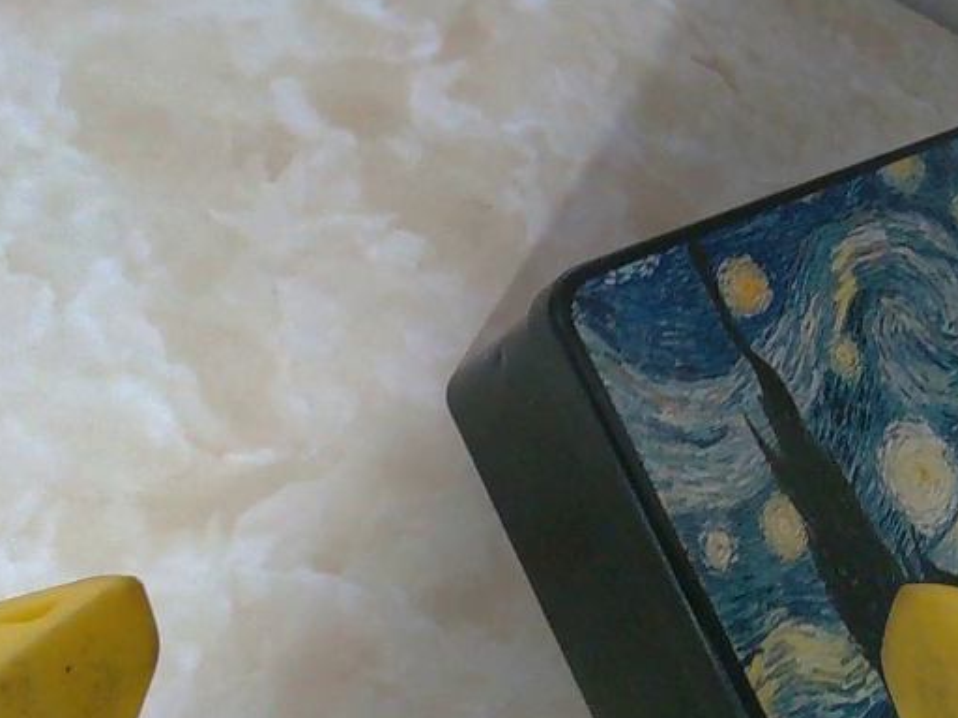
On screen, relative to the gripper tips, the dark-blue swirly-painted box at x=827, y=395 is higher.
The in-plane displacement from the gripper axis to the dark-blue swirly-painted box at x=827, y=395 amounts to 84 millimetres to the right and 26 millimetres down.
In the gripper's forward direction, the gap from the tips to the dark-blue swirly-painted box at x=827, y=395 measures 105 millimetres.
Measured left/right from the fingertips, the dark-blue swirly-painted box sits 84 millimetres to the right.
